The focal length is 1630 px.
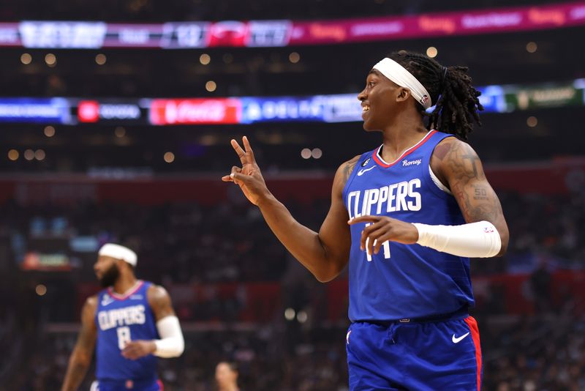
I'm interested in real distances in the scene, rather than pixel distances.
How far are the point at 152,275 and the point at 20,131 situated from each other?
15.1m

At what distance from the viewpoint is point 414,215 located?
23.0 feet

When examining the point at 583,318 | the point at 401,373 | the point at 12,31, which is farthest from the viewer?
the point at 12,31

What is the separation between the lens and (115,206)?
5831 cm

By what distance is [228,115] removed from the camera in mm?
57562

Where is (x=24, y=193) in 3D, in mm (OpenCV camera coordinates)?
(-9764, -67, 59281)

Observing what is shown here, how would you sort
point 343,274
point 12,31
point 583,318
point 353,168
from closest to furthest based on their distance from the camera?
point 353,168 → point 583,318 → point 343,274 → point 12,31

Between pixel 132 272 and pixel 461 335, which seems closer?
pixel 461 335

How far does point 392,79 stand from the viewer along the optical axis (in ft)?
24.8

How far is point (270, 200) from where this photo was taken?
7832 mm

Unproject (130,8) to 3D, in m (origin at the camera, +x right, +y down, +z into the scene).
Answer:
(-6.27, -7.23, 62.94)

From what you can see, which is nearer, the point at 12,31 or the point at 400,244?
the point at 400,244

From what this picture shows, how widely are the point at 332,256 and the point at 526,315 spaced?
106 feet

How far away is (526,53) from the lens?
57.9 metres

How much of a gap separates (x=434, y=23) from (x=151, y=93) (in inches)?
489

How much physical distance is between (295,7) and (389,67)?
53.9 metres

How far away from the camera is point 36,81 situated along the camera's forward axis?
61937 mm

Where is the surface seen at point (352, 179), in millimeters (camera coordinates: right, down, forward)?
(285, -75, 7777)

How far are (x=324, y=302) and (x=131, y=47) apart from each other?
57.9 feet

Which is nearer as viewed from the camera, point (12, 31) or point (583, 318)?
point (583, 318)

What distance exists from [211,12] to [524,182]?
14.1 metres

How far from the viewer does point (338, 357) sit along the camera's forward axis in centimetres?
3887

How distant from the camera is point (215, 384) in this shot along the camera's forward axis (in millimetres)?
37719
